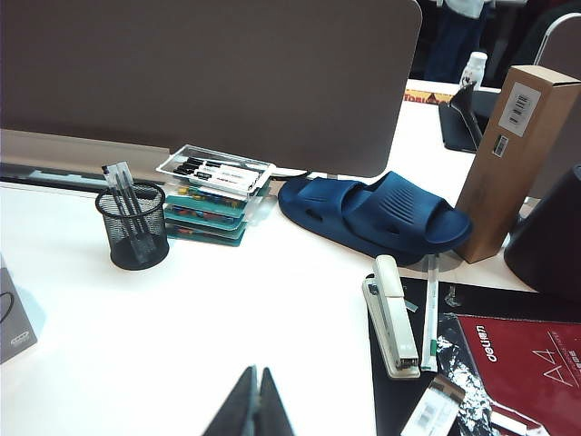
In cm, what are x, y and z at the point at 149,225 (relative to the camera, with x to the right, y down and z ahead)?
(-20.9, 1.3, 59.2)

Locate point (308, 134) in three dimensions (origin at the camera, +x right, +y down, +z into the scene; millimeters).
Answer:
(24, -156, 788)

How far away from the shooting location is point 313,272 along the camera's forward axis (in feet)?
2.08

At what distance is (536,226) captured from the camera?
2.070 ft

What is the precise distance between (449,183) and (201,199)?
1.740 feet

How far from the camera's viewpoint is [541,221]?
0.62 metres

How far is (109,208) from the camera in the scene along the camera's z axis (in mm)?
589

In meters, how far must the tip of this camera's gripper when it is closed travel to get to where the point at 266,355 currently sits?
0.43

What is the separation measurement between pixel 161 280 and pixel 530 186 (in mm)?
562

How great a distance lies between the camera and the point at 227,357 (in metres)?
0.50

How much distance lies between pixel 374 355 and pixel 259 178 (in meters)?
0.33

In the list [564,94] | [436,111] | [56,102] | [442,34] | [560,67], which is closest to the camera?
[564,94]

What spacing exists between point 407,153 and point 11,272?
813mm

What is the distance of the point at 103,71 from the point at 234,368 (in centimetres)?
58.4

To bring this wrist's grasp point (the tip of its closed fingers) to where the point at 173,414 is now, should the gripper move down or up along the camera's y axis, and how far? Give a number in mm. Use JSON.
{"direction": "down", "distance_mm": 172}

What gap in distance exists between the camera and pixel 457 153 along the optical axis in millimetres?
1016

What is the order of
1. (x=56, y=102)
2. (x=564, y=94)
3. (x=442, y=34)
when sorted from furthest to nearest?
(x=442, y=34) > (x=56, y=102) > (x=564, y=94)

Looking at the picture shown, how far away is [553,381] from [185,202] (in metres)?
0.57

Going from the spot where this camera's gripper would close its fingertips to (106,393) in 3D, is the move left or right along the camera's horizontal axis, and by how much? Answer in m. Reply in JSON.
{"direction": "left", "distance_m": 0.197}

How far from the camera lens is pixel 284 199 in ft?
2.44

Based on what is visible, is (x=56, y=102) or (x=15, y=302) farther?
(x=56, y=102)

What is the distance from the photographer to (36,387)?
0.45 metres

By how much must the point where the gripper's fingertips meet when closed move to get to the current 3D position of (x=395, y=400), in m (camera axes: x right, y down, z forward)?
(0.122, 0.170, 0.373)

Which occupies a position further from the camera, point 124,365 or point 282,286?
point 282,286

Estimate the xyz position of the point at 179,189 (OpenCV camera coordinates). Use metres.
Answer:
(-0.196, -0.046, 0.696)

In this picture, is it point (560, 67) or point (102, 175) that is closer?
point (560, 67)

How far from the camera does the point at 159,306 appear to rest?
0.55 m
